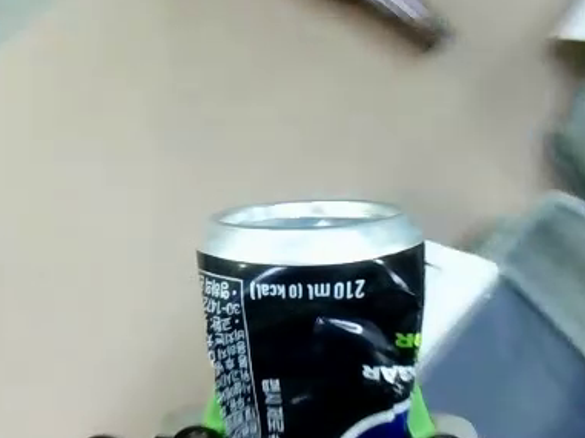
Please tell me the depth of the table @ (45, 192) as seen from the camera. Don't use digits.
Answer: Thirty-seven centimetres
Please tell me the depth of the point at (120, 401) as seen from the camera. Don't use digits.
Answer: Thirty-five centimetres
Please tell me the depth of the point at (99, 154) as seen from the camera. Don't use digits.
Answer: Thirty-eight centimetres
